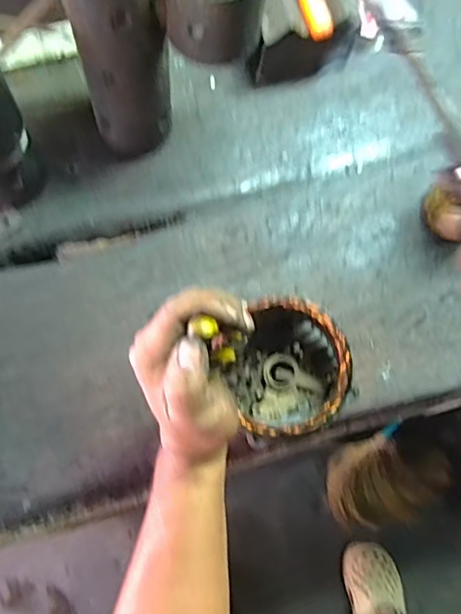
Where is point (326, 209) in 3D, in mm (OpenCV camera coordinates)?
(114, -116, 623)

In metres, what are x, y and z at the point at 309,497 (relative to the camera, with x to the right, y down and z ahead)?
(0.202, 0.493, 1.306)

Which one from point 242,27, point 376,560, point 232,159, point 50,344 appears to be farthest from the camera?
point 376,560

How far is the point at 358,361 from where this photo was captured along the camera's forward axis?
0.578 meters

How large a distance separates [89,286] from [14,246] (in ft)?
0.321

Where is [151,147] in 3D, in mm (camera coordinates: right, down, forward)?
(-95, -191, 624)

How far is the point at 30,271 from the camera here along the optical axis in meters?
0.592

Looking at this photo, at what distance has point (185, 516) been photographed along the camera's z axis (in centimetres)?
36.2

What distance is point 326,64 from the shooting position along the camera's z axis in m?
0.676

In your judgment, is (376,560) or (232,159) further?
(376,560)

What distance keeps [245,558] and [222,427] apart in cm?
104.9

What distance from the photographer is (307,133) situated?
0.649 m

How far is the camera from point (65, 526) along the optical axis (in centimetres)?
53.2

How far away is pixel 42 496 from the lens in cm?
51.3

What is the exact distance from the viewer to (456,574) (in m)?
1.277

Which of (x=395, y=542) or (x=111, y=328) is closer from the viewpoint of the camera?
(x=111, y=328)

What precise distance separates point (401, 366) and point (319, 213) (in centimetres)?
20.4

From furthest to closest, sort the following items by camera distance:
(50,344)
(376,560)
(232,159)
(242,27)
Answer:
(376,560)
(232,159)
(50,344)
(242,27)

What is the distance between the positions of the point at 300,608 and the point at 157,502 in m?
1.055

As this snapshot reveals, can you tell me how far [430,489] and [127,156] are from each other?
1.168 metres

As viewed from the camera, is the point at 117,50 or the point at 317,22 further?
the point at 317,22

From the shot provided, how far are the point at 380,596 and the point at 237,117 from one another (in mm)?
1098

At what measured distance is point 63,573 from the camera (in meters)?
1.210
